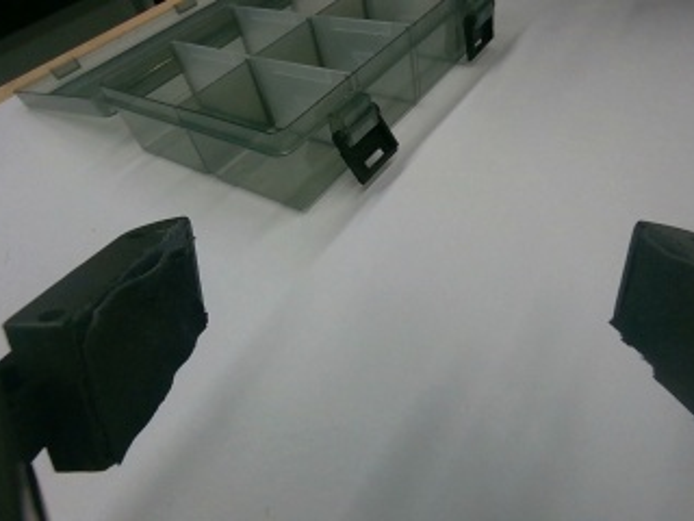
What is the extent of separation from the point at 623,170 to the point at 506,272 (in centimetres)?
7.5

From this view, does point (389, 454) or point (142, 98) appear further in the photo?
point (142, 98)

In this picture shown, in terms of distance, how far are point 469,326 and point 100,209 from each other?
194 mm

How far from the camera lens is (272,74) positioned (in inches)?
9.06

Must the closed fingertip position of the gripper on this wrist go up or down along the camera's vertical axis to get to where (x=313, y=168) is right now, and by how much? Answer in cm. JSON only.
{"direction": "up", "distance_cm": 4.1}

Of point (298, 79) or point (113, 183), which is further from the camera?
point (113, 183)

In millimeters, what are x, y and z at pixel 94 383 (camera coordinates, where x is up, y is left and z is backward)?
(-17, 35, -67)

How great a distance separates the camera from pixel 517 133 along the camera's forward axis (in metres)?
0.22

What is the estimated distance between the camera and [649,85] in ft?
0.74

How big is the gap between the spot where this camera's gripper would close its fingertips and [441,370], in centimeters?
5.0

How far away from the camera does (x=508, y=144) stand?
21.6cm

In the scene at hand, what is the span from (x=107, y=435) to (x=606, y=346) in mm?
135

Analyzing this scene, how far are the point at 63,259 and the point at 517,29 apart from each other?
0.945ft

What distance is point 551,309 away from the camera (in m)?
0.15

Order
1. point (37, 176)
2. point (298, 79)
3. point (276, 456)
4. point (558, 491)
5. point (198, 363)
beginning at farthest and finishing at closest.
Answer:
1. point (37, 176)
2. point (298, 79)
3. point (198, 363)
4. point (276, 456)
5. point (558, 491)

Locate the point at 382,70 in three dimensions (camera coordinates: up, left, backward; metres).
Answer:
(0.086, -0.017, -0.213)

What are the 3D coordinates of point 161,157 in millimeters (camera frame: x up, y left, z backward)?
(57, 102, -267)

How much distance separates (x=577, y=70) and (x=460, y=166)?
0.10 m

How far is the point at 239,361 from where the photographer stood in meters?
0.17

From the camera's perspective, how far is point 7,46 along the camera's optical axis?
4.738 feet

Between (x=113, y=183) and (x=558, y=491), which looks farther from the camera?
(x=113, y=183)

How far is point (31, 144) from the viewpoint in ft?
1.01

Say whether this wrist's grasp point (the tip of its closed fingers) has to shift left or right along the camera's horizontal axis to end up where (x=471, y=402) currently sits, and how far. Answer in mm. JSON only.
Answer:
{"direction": "right", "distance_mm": 20}

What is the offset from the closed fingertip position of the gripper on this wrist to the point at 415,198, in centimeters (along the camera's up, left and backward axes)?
(2.9, -1.3, -9.2)

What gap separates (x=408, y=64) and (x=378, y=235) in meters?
0.10

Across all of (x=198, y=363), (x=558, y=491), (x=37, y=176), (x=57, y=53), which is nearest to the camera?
(x=558, y=491)

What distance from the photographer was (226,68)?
0.25m
